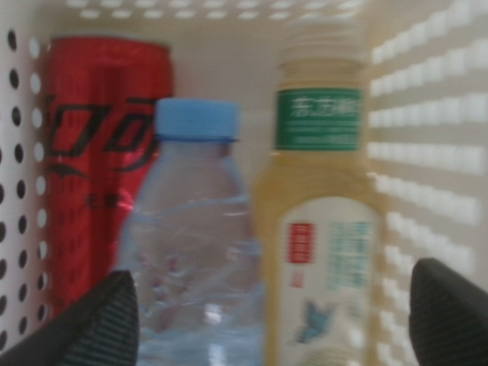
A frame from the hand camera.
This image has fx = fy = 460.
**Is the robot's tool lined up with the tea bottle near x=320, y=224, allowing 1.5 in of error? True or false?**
true

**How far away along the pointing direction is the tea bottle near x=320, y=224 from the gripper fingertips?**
~7.8 cm

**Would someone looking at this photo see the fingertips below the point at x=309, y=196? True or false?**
true

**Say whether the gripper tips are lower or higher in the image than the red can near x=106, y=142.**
lower

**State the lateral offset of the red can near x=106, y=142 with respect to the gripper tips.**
left: 7.5 cm

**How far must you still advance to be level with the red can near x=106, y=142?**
~10.3 cm

